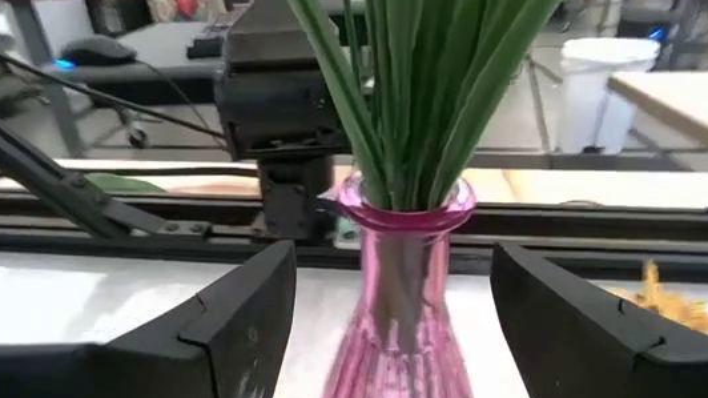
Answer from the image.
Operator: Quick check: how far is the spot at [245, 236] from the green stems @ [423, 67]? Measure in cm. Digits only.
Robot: 25.0
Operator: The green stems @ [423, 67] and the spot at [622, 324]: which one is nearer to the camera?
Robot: spot at [622, 324]
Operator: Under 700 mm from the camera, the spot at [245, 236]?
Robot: yes
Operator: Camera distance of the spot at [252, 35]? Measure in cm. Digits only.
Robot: 25.6
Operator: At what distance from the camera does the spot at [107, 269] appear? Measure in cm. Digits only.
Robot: 32.4
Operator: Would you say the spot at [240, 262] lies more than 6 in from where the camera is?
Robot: yes
